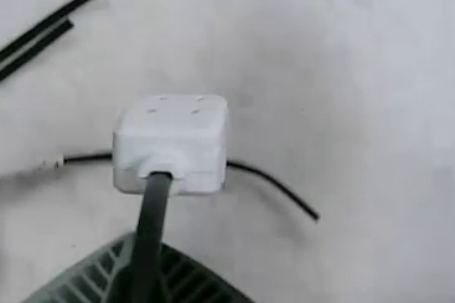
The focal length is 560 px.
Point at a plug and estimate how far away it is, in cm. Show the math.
Pixel: (172, 134)
Edges: (113, 143), (226, 145)
Size in pixels = sqrt((226 - 113)**2 + (145 - 143)**2) = 113 px
Actual size ~ 3.1 cm
Distance = focal length * actual size / size in pixels = 560 * 3.1 / 113 = 15.4 cm
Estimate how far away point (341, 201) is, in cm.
27.1
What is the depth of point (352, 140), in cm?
27.0
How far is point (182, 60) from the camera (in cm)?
27.2
